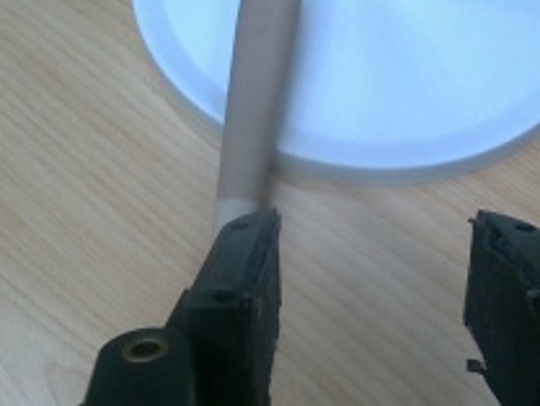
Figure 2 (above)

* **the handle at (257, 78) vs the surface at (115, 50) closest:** handle at (257, 78)
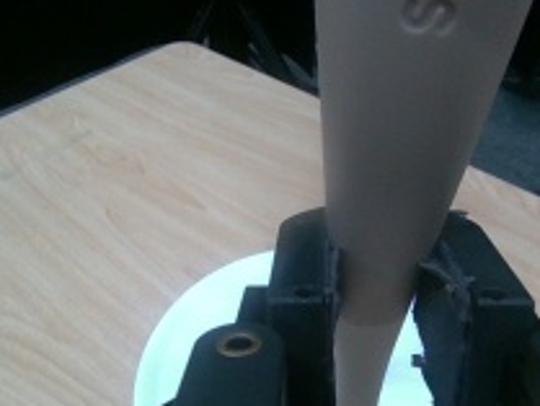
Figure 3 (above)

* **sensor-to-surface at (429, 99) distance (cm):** 6.4
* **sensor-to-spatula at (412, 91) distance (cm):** 6.3
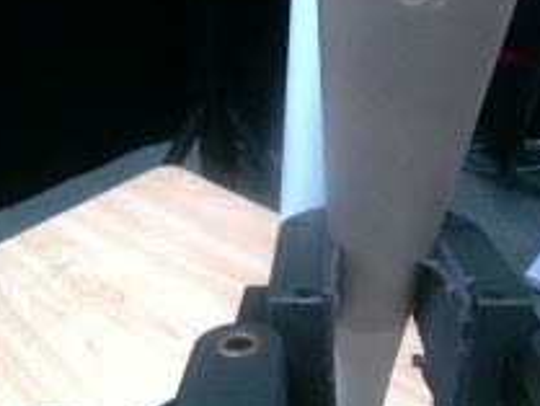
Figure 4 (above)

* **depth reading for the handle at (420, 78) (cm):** 6.6
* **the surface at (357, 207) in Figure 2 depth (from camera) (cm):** 21.6
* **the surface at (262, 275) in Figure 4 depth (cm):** 54.1
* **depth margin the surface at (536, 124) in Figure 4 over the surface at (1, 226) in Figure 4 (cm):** 45.2
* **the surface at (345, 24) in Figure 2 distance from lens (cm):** 24.4
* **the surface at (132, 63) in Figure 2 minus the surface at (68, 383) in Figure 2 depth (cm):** 6.0
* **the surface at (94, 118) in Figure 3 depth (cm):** 55.6
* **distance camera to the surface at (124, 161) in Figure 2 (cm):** 22.9
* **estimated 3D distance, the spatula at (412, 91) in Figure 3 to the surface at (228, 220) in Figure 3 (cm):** 38.6
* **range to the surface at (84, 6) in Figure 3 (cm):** 147.3
